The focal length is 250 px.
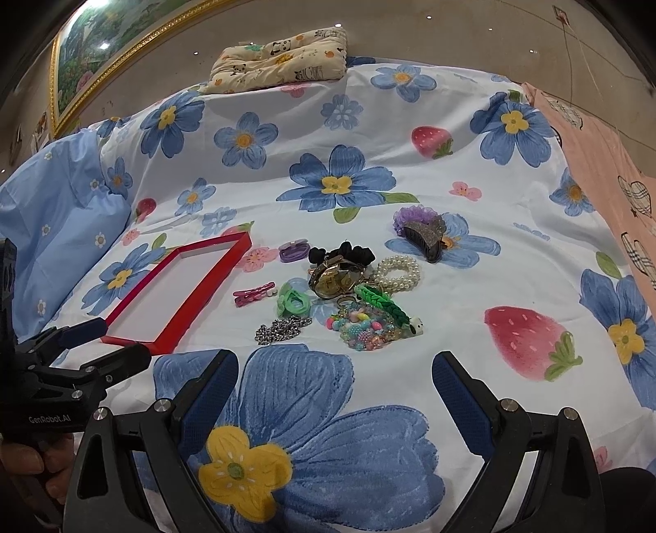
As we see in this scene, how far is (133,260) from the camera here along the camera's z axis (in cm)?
52.0

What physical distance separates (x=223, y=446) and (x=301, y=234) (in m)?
0.359

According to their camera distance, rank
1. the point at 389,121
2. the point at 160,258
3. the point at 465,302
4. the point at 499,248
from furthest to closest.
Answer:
the point at 389,121 > the point at 160,258 > the point at 499,248 > the point at 465,302

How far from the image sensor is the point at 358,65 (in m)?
0.533

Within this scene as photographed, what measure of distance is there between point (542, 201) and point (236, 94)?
0.821 meters

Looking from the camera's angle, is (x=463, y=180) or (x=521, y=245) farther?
(x=463, y=180)

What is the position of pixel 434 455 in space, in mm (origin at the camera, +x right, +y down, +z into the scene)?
(72, 124, 137)

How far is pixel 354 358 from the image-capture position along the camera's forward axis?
0.204 meters

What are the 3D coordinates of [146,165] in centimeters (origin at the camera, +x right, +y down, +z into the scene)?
(-62.3, -38.7, 60.7)

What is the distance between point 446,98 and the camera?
50.7cm

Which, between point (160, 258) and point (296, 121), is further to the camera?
point (296, 121)

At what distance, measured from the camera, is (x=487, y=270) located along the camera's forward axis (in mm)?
289

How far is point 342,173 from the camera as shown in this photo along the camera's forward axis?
614mm

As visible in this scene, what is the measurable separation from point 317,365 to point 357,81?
2.294 feet

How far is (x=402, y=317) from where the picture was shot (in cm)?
23.5

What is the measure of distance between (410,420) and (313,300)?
7.32 inches

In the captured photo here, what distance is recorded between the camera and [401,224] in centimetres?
39.7
